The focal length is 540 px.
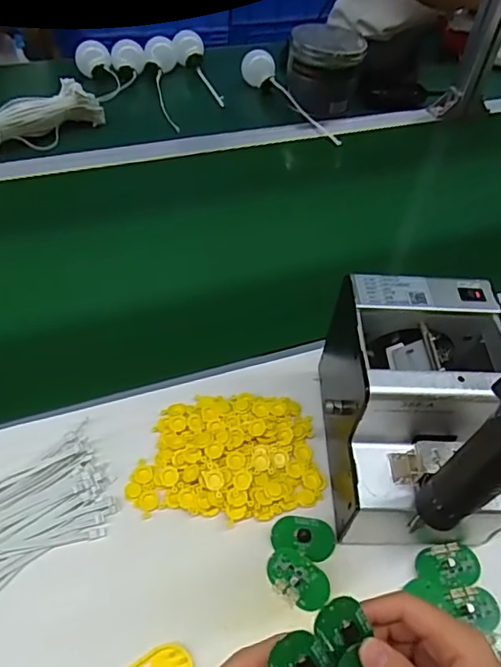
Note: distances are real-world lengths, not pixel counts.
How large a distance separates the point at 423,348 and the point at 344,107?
0.623 m

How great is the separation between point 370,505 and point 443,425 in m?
0.091

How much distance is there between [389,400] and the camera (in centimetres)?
38.5

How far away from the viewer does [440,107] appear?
37.34 inches

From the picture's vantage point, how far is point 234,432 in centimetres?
49.3

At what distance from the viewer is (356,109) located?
94.4 centimetres

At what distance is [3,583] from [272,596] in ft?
0.678

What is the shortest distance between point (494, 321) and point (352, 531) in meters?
0.209

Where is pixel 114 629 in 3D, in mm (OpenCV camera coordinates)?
(-103, 224, 405)

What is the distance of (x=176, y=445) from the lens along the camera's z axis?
486 mm

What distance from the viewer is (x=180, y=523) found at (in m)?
0.451

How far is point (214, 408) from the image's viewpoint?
513 millimetres

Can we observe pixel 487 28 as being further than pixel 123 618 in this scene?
Yes

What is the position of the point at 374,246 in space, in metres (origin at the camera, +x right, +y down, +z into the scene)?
(0.265, -0.186, 1.146)

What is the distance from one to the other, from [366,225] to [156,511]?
0.819 metres

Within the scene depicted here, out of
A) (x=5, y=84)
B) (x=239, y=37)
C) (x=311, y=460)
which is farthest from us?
(x=239, y=37)

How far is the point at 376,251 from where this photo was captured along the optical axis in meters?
1.152

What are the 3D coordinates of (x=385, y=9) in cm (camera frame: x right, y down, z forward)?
(29.4, -70.6, 116.7)

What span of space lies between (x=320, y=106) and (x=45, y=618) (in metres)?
0.833

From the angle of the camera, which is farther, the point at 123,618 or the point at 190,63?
the point at 190,63

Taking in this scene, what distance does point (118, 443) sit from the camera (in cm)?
49.3

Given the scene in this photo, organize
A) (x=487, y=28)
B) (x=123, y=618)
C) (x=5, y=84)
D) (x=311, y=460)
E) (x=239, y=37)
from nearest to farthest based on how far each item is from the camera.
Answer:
(x=123, y=618) < (x=311, y=460) < (x=487, y=28) < (x=5, y=84) < (x=239, y=37)
